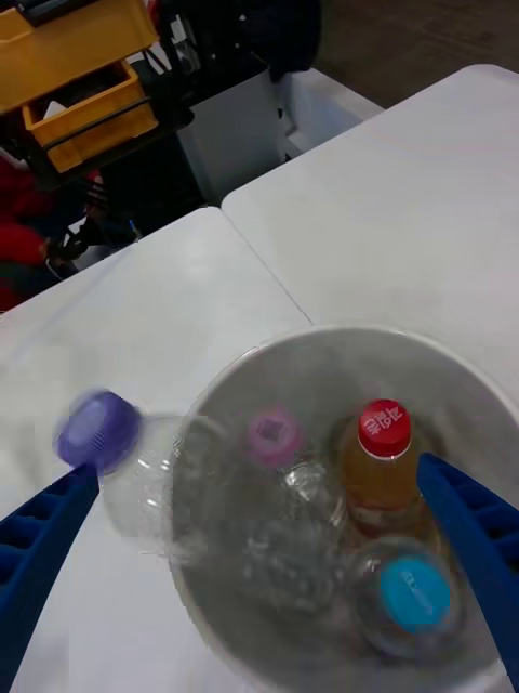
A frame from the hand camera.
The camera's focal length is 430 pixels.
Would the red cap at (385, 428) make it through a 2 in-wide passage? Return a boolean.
True
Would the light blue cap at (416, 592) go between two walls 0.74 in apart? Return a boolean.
False
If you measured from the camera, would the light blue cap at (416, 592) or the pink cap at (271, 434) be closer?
light blue cap
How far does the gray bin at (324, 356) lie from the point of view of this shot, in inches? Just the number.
12.1
